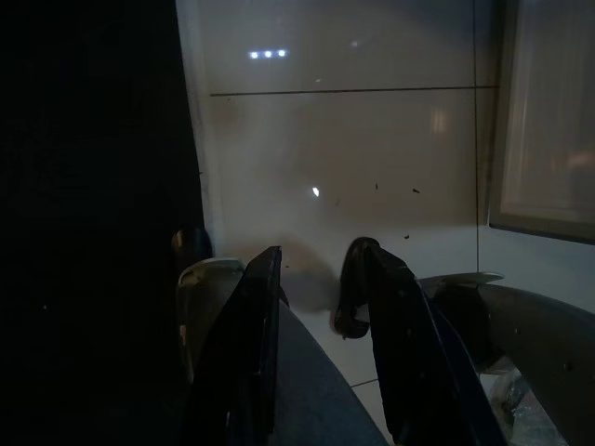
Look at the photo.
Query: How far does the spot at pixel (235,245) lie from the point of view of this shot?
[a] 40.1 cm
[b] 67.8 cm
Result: b
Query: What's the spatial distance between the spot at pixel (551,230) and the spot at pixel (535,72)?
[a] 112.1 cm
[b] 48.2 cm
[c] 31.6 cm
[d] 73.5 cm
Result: c
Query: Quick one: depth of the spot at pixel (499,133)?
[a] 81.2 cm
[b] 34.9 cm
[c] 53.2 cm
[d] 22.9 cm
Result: a
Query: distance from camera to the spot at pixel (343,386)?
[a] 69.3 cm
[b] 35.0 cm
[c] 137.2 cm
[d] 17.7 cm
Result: d
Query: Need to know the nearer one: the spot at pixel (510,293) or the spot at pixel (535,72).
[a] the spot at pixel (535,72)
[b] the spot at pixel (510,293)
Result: b
